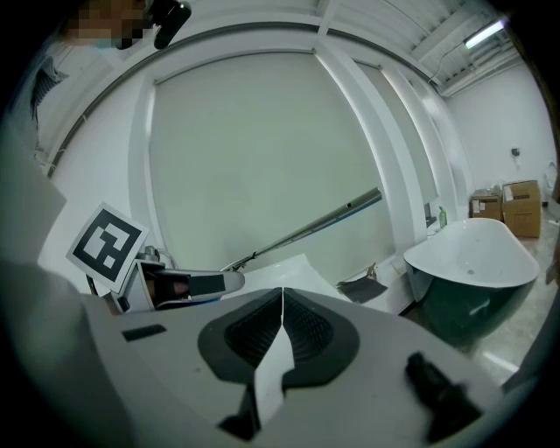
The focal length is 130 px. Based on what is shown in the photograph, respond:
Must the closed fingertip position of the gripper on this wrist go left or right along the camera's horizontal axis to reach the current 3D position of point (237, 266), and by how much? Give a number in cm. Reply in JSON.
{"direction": "left", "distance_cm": 5.8}

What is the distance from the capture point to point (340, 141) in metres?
0.798

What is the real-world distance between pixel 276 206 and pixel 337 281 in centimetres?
65.1

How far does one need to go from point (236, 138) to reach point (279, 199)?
46.3cm

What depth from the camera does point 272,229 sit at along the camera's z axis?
75.5cm

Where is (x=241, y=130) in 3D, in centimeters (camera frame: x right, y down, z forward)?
(-24.7, -57.5, 70.8)

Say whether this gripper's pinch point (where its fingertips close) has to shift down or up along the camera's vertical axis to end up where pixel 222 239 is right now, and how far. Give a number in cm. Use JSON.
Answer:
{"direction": "down", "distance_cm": 4.1}

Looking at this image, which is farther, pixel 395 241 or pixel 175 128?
pixel 395 241

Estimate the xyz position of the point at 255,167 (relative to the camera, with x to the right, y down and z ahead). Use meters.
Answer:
(-0.154, -0.323, 0.728)

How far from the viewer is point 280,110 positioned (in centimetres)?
73.4

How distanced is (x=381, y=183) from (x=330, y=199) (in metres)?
0.501

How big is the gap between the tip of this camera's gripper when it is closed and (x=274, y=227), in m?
0.651

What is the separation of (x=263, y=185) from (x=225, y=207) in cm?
25.6

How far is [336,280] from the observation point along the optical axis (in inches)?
32.73

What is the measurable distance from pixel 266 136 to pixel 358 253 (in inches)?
39.03

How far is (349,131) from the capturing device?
2.647 feet

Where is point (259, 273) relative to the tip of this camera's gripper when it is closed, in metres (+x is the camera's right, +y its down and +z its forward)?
(-0.090, 0.169, 0.447)

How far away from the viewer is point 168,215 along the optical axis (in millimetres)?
664

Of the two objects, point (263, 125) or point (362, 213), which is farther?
point (362, 213)

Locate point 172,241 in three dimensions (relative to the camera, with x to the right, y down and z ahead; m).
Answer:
(-0.666, 0.116, 0.671)

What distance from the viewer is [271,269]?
0.559 meters

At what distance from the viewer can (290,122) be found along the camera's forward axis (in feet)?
2.449

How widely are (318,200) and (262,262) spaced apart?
496 millimetres

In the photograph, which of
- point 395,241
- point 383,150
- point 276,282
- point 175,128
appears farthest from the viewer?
point 395,241

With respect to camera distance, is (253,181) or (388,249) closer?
(253,181)

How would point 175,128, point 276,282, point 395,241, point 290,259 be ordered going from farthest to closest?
1. point 395,241
2. point 175,128
3. point 290,259
4. point 276,282

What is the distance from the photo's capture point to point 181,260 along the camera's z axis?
26.79 inches
